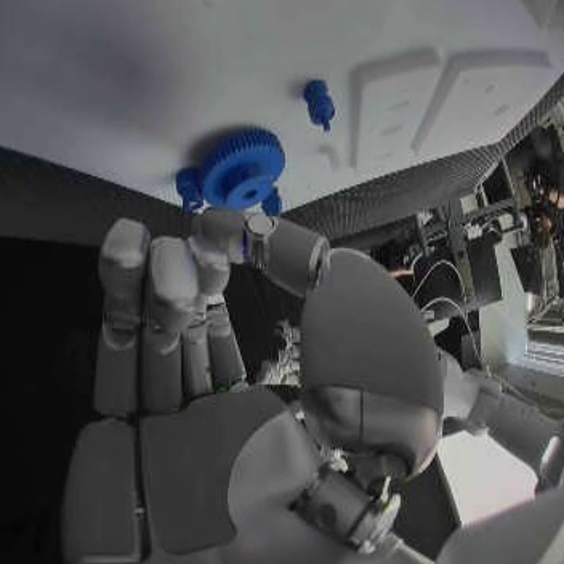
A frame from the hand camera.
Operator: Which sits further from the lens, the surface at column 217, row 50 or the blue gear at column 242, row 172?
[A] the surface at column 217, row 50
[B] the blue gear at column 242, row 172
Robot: B
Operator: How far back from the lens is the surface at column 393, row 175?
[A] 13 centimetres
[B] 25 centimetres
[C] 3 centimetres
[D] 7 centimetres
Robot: B
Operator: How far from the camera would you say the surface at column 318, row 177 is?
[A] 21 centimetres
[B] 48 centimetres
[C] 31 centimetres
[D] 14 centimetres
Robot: A
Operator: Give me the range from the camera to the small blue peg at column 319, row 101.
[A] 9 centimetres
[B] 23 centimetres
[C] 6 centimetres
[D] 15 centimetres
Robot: A
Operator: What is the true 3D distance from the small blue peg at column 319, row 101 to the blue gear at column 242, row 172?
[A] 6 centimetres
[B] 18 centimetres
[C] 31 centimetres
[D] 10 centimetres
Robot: A
